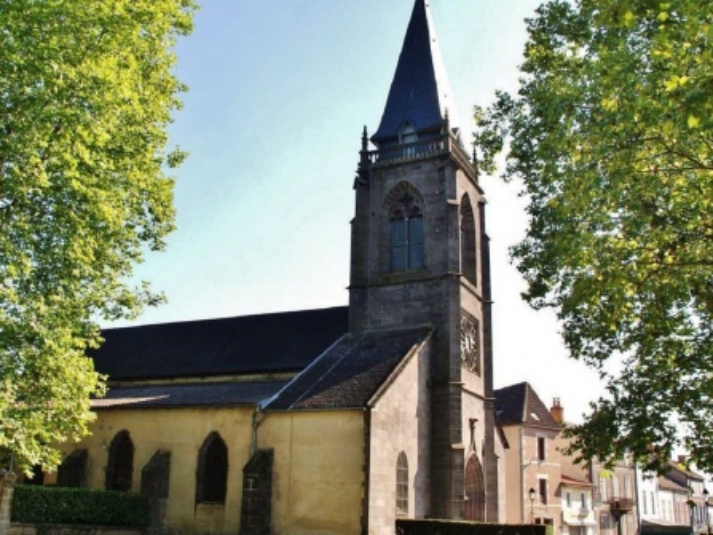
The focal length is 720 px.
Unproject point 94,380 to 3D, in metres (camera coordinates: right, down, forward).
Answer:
(-5.66, 2.45, 15.34)

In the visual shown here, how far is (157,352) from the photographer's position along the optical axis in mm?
31119

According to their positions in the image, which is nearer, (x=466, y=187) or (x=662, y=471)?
(x=662, y=471)

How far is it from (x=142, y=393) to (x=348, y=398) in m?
10.6

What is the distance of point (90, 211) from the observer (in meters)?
15.2

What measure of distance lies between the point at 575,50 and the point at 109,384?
23052 millimetres

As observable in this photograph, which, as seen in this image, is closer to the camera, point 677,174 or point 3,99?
point 677,174

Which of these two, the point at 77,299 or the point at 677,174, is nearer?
the point at 677,174

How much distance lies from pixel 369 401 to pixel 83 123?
34.5ft

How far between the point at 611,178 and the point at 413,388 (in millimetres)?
13628

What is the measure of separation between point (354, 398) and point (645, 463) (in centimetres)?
772

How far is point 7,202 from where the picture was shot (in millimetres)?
14750

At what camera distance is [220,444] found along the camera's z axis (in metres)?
23.3

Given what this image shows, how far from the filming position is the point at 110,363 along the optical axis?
31.6 m

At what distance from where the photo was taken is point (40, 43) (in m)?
14.2

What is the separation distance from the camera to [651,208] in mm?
12969

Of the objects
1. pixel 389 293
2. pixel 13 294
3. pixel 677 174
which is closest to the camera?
pixel 677 174

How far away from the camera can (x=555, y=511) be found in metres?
44.0

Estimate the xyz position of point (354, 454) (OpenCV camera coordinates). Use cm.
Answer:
(-5, 521, 2017)

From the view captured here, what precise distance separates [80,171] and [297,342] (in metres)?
13.3

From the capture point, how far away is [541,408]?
1791 inches

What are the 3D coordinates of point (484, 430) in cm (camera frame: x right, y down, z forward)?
(456, 584, 2621)

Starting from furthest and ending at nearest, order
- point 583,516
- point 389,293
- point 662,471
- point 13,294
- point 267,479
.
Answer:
point 583,516
point 389,293
point 267,479
point 662,471
point 13,294
